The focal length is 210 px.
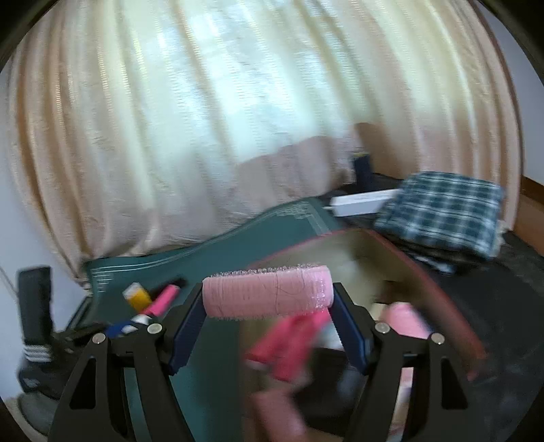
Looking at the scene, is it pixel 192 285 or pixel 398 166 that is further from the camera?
pixel 398 166

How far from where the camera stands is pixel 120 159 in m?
0.42

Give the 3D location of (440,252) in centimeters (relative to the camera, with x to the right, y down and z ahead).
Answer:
(22.3, 2.7, 20.1)

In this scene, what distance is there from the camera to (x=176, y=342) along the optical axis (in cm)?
6.8

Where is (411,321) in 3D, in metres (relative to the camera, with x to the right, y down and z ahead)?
(0.122, 0.075, 0.133)

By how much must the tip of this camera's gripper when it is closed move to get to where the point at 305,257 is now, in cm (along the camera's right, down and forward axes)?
(5.3, 0.0, 16.5)

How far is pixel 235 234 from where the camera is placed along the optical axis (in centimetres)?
53.7

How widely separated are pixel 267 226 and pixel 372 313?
337 mm

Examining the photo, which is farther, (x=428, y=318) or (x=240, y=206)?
(x=240, y=206)

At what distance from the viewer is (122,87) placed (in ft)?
1.09

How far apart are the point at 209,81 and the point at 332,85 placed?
1.014ft

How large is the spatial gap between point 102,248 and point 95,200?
0.15 meters

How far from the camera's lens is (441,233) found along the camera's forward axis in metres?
0.20

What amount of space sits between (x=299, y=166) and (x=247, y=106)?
0.688ft

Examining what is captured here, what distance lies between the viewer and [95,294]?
20.12 inches

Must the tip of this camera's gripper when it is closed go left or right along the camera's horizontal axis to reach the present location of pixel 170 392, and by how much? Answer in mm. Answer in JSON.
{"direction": "left", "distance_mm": 31}

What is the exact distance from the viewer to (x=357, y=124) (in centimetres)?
50.6

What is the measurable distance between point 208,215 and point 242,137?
0.724ft

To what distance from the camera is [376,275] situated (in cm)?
25.2

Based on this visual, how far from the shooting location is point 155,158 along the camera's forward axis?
1.393 ft

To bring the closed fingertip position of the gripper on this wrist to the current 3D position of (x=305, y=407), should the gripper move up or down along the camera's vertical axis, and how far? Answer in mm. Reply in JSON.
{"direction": "down", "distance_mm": 105}

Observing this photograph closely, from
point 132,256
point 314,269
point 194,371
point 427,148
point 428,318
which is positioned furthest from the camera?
point 132,256

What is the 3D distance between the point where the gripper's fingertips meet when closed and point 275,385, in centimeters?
9.4

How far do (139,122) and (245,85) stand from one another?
10.99 inches

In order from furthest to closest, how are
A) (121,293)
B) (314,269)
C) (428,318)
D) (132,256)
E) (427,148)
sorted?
1. (132,256)
2. (121,293)
3. (427,148)
4. (428,318)
5. (314,269)

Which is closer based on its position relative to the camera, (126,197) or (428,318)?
(428,318)

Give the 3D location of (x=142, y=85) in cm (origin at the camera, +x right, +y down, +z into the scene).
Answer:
(-29.7, -34.9, 33.7)
